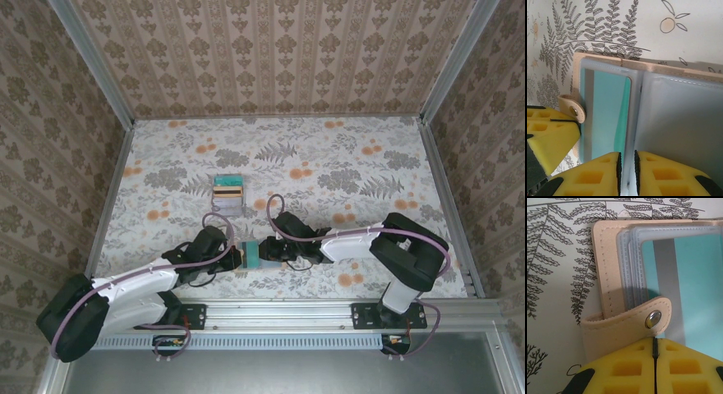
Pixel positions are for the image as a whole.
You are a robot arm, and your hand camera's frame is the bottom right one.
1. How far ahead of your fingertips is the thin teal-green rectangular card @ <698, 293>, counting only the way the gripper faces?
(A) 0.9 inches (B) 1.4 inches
A
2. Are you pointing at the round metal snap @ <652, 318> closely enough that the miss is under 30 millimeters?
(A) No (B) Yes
B
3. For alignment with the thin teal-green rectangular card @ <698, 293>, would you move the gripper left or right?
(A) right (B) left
A
